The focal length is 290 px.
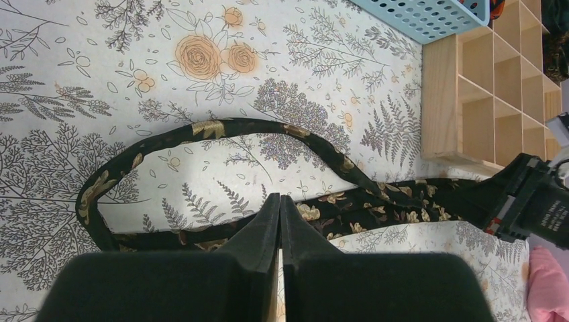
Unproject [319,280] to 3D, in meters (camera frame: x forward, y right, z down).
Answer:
(0.032, 0.004, 0.013)

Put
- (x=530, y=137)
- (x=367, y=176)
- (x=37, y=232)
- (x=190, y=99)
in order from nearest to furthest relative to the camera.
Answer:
1. (x=37, y=232)
2. (x=190, y=99)
3. (x=367, y=176)
4. (x=530, y=137)

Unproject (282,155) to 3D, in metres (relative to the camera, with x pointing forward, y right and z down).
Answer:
(0.287, -0.003, -0.008)

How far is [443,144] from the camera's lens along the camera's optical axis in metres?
0.386

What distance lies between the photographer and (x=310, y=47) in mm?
315

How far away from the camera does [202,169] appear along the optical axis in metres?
0.243

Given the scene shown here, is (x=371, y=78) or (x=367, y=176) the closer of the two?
(x=367, y=176)

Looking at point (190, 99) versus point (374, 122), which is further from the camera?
point (374, 122)

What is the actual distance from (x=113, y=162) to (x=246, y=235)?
15.6 centimetres

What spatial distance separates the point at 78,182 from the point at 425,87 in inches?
17.06

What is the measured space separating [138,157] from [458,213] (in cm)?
37.9

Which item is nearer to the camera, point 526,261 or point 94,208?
point 94,208

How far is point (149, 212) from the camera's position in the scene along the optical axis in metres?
0.219

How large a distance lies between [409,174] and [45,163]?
1.280 ft

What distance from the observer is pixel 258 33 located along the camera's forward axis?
0.281 m

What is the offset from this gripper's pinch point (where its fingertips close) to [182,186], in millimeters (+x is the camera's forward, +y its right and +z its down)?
(84, -82, -1)

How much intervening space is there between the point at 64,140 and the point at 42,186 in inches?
1.28

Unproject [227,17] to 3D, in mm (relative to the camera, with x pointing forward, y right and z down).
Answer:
(264, -54, -135)

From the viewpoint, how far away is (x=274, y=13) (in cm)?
29.3

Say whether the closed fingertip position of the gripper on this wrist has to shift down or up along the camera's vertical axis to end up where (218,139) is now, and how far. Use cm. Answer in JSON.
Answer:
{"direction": "up", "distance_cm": 4.1}

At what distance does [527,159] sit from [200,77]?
13.81 inches

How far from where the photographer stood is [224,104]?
0.844 ft

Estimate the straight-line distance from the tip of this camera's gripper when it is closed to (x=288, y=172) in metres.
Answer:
0.141

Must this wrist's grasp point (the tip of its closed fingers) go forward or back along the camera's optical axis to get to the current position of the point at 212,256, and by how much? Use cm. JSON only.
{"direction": "back", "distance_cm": 11.6}

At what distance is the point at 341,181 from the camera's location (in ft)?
1.076

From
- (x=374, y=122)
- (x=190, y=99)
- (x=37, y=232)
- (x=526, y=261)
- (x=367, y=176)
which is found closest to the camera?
(x=37, y=232)

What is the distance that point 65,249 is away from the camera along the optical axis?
0.190 meters
